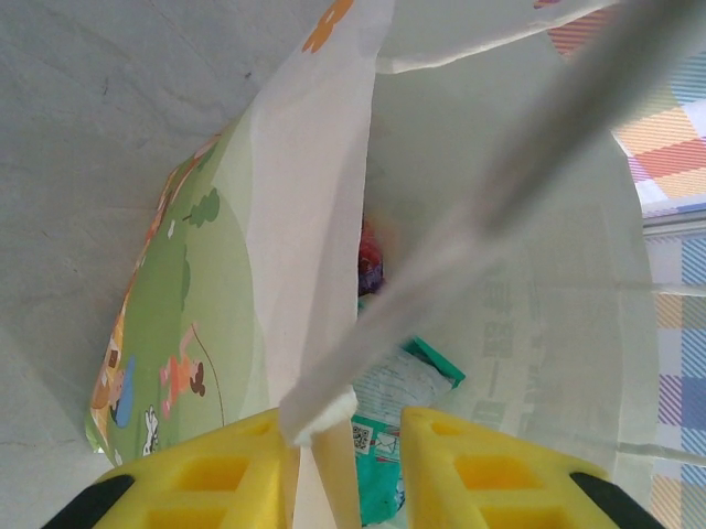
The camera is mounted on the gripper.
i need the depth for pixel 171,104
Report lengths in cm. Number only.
32.1
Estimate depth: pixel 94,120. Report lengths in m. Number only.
0.288
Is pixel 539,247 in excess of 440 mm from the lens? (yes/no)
no
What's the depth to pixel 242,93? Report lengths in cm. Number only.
35.8
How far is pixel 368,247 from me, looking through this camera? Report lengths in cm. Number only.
29.4
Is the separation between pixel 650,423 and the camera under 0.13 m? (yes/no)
no
